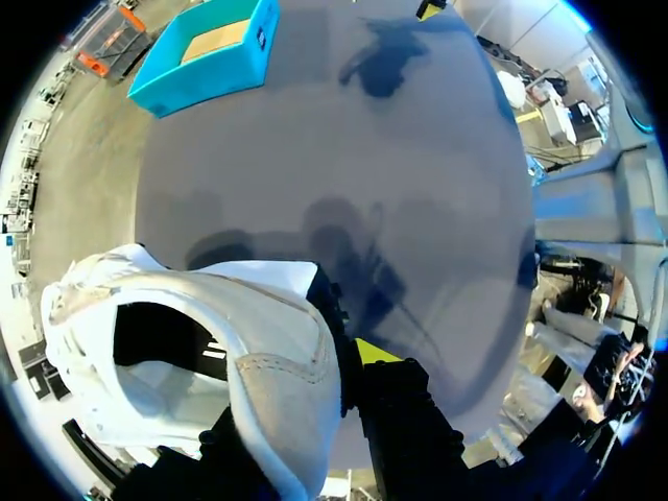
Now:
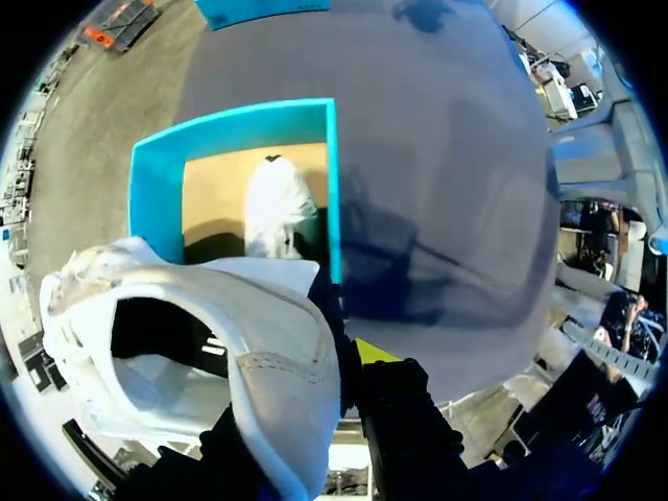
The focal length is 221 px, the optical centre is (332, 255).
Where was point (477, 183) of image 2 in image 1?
[413, 307]
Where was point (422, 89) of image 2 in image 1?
[357, 200]
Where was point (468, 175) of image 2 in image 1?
[402, 301]
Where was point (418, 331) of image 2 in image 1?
[346, 425]
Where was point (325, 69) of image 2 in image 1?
[249, 187]
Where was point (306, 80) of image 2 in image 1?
[231, 205]
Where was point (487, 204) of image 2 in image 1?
[425, 325]
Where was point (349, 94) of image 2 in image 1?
[271, 222]
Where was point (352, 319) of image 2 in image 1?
hidden
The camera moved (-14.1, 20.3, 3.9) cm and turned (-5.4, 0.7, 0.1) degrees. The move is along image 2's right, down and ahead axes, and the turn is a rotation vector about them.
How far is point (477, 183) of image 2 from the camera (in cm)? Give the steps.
Same point in image 1: (413, 307)
Lens distortion: too large to triangulate
Depth by eye: about 35.2 cm
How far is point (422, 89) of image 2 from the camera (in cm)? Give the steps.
Same point in image 1: (357, 200)
Lens distortion: too large to triangulate
Depth by eye: about 32.0 cm
